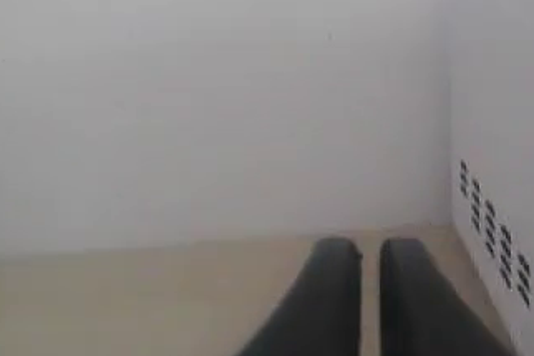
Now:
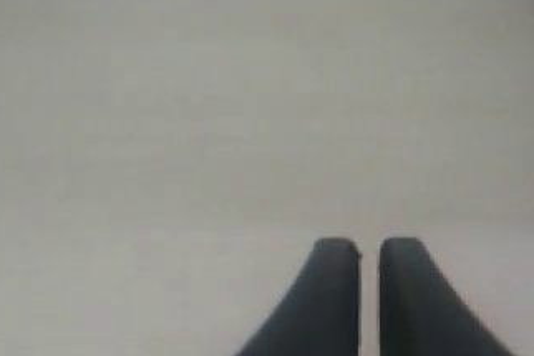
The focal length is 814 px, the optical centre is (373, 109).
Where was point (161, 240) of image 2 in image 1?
out of view
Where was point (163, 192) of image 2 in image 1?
out of view
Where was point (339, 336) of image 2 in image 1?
on the gripper
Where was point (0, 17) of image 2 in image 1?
out of view
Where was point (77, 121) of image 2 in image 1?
out of view
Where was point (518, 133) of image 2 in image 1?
out of view
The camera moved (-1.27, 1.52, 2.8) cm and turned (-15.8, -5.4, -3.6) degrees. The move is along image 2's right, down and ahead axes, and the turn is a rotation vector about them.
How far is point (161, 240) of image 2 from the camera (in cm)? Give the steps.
Same point in image 1: out of view, so can't triangulate
Estimated depth ~ 38.5 cm
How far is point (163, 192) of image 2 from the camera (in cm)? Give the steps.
Same point in image 1: out of view, so can't triangulate
Estimated depth ~ 41.5 cm
